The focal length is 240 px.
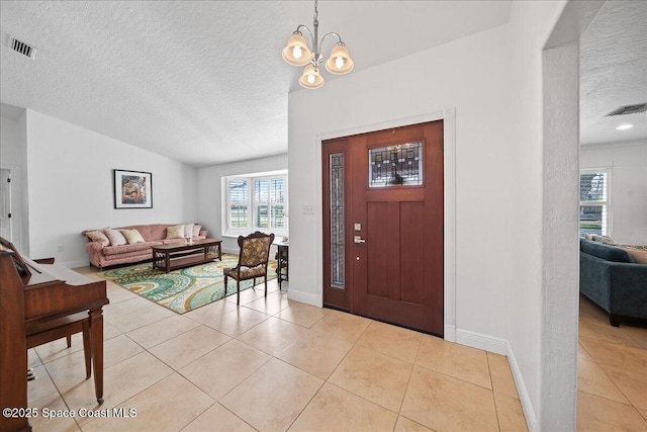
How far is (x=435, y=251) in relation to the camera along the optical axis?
236 cm

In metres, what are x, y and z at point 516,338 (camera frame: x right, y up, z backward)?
(1.43, -0.91, -1.80)

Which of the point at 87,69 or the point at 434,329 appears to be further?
the point at 87,69

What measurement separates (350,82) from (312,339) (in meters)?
2.80

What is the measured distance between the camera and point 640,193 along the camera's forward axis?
14.5 feet

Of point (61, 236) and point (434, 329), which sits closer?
point (434, 329)

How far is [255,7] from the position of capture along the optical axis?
2.16 m

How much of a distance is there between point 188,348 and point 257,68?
310cm

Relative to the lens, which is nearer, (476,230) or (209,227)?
(476,230)

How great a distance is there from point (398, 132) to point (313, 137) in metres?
1.07

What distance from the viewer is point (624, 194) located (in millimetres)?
4527

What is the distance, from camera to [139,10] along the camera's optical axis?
236 centimetres

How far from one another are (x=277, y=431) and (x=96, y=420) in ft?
3.62

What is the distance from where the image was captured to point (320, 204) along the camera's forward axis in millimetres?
3041

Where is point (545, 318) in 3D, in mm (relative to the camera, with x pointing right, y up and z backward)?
(1118, -515, -1219)

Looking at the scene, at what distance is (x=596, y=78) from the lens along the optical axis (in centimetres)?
242

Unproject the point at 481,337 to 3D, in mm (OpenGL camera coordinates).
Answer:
(1404, -1077, -2146)

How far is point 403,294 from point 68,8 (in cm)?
454

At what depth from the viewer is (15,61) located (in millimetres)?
3277

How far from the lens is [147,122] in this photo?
15.7ft

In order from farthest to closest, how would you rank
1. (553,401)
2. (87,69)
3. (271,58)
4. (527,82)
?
(87,69), (271,58), (527,82), (553,401)

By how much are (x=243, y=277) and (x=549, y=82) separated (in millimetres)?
3374

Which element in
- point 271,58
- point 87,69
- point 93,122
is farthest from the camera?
point 93,122
